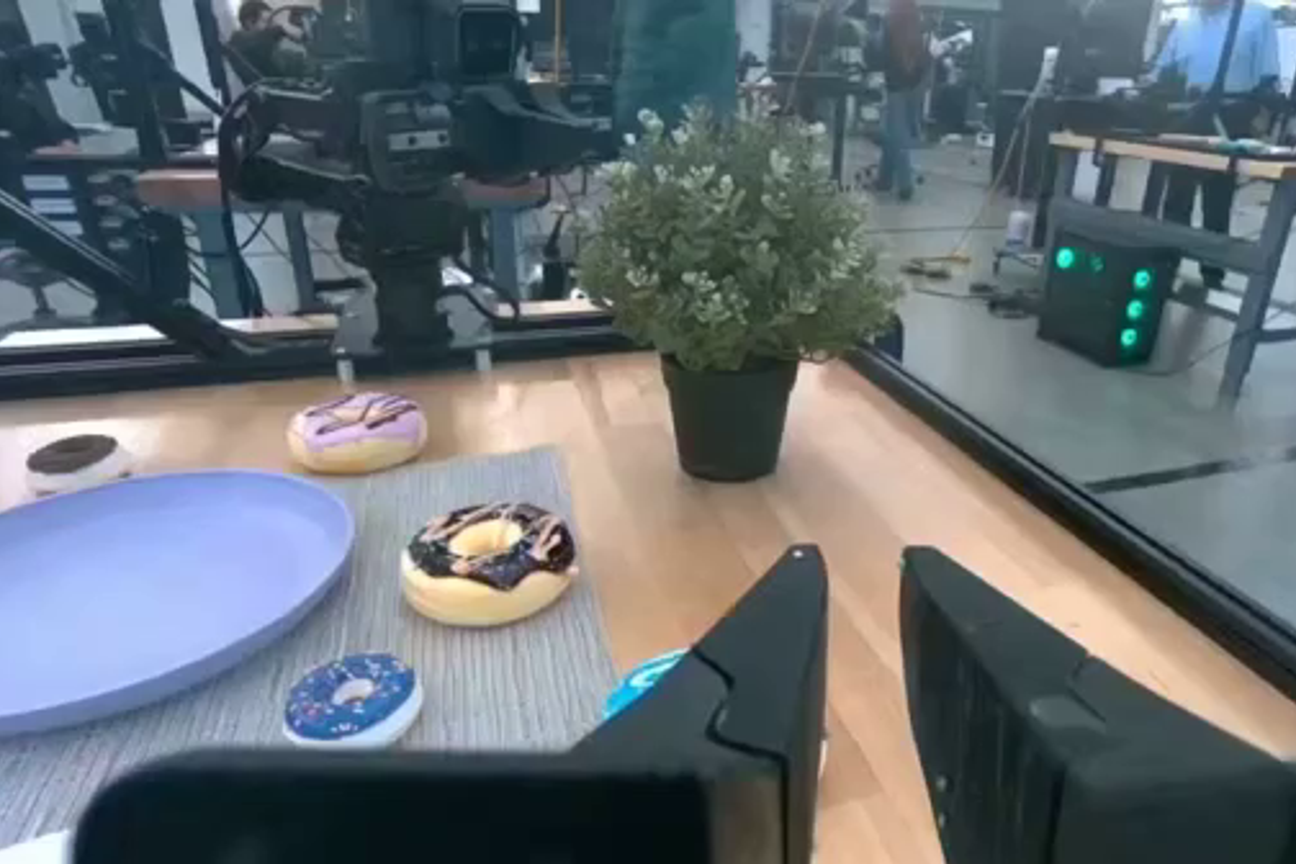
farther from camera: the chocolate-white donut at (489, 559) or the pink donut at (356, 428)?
the pink donut
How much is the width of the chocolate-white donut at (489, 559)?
7.9cm
